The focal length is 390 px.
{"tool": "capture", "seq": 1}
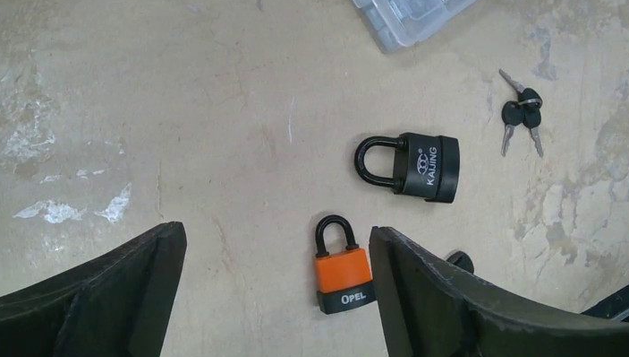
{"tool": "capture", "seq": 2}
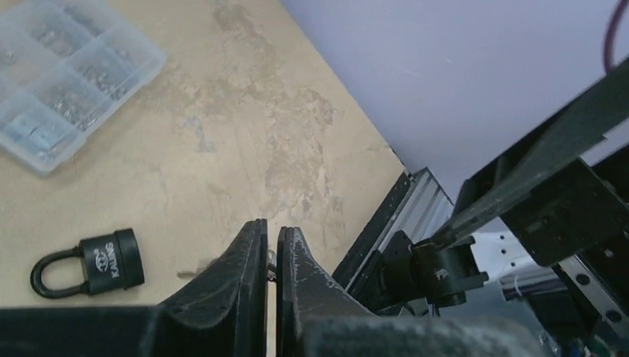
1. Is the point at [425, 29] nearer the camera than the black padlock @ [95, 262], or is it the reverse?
the black padlock @ [95, 262]
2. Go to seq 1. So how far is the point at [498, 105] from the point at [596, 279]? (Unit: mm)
around 213 mm
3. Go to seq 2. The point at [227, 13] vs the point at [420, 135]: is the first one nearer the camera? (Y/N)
Y
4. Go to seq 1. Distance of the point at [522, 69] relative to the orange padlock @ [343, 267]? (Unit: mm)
around 275 mm
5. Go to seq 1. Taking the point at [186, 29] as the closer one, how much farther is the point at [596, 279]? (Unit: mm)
around 127 mm
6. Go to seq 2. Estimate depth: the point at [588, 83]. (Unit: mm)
around 591 mm
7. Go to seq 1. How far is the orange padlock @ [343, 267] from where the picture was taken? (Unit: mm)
around 298 mm
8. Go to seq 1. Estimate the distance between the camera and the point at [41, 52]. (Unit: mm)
around 254 mm
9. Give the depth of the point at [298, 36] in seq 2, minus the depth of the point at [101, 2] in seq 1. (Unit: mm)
461 mm
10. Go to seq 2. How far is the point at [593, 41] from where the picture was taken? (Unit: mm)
around 561 mm
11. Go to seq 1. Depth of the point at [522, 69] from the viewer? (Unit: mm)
around 393 mm
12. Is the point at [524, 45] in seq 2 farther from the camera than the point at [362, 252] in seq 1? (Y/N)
Y
